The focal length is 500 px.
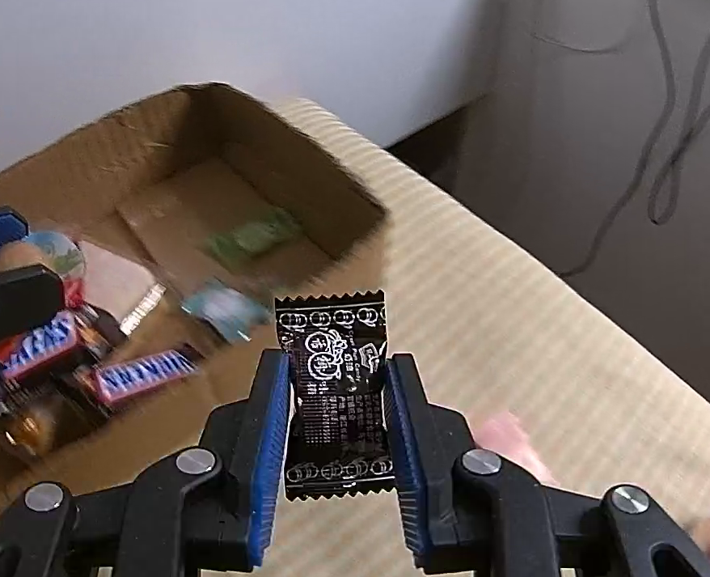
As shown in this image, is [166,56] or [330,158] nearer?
[330,158]

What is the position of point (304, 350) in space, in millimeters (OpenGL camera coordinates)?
(-12, -15, -122)

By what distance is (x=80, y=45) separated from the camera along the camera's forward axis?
9.69 inches

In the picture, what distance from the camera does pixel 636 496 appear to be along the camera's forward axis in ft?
0.225

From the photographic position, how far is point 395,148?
68.0cm

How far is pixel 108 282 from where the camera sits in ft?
0.709

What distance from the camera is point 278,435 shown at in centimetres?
9.5

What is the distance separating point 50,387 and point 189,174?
176 mm

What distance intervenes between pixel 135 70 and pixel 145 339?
0.607 ft

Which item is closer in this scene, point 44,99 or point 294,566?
point 294,566

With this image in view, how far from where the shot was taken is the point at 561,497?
7.5 cm

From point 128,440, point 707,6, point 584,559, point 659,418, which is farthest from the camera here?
point 707,6

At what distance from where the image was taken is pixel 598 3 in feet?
1.348

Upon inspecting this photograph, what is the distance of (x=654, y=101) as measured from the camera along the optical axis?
0.427 m

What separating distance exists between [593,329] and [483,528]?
0.675 feet

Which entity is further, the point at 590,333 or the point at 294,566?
the point at 590,333

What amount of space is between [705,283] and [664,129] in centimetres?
18.5

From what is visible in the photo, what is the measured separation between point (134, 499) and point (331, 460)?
55 millimetres

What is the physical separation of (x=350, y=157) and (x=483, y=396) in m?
0.180

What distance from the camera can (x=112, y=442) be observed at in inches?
6.05

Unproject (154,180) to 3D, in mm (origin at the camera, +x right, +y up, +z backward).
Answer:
(-128, 67, -294)

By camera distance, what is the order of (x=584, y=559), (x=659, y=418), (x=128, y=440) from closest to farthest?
(x=584, y=559) < (x=128, y=440) < (x=659, y=418)

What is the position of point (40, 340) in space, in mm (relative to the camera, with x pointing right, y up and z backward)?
(-125, -23, -170)
